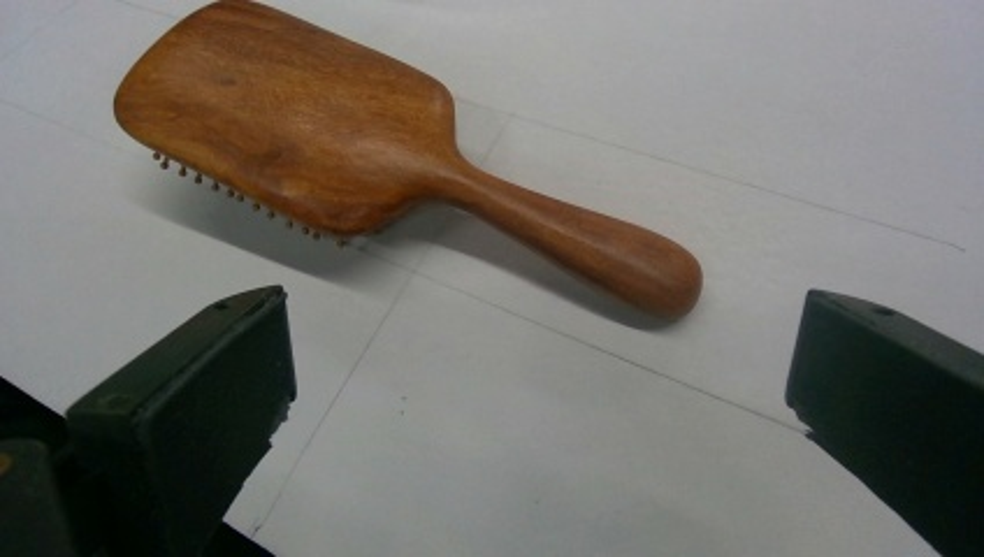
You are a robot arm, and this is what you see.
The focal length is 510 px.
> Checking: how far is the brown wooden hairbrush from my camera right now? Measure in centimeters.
around 18.9 centimeters
